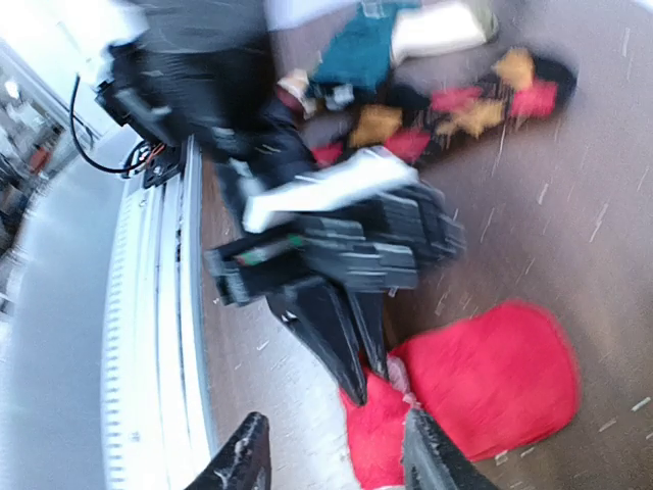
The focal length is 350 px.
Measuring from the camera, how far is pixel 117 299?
0.33m

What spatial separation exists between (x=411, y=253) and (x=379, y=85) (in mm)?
302

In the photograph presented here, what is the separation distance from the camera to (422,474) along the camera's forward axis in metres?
0.07

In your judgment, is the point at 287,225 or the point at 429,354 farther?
the point at 429,354

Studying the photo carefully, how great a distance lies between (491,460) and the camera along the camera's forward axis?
152 mm

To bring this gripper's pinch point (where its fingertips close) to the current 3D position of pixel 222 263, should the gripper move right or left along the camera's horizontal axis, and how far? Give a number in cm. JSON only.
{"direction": "left", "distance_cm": 4.8}

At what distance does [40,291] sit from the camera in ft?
1.41

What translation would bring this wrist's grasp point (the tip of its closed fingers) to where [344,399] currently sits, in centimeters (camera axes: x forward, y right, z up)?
(8.9, 0.6, -3.3)

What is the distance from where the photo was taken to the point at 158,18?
110mm

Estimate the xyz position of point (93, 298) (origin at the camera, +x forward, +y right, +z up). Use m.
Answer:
(0.352, -0.291, -0.068)

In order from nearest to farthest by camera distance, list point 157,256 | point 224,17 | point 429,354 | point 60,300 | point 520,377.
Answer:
point 224,17, point 520,377, point 429,354, point 157,256, point 60,300

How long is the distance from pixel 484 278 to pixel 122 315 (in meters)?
0.34

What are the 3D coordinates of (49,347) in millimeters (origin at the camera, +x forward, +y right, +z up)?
(349, -384, -143)

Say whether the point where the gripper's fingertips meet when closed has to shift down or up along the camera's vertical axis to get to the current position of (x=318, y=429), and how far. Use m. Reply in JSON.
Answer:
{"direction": "down", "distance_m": 0.063}

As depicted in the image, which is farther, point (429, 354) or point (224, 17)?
point (429, 354)

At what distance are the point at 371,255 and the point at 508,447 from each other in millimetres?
144

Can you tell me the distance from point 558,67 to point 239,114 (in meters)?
0.28

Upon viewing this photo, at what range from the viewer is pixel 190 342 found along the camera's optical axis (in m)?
0.27

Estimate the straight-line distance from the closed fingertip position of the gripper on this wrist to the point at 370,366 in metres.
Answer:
0.08

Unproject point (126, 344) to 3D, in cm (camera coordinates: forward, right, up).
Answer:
(29.3, -20.4, -10.1)

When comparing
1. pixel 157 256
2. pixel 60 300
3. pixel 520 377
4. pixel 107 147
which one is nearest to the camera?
pixel 520 377

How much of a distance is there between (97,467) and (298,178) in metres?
0.33

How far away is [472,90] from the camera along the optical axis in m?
0.28

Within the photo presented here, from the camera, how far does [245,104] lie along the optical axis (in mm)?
146

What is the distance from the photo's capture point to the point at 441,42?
0.34m

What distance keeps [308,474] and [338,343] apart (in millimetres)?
103

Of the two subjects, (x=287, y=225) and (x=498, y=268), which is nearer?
(x=287, y=225)
